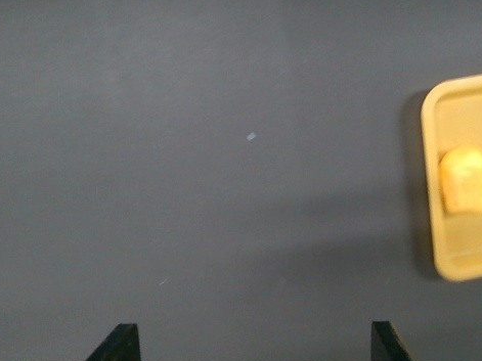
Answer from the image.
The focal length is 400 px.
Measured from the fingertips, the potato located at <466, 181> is 40.3 cm away.
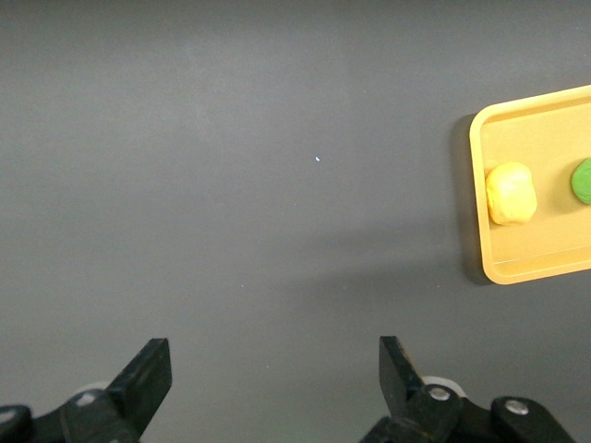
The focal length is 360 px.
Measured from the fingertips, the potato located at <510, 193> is 44.8 cm away.
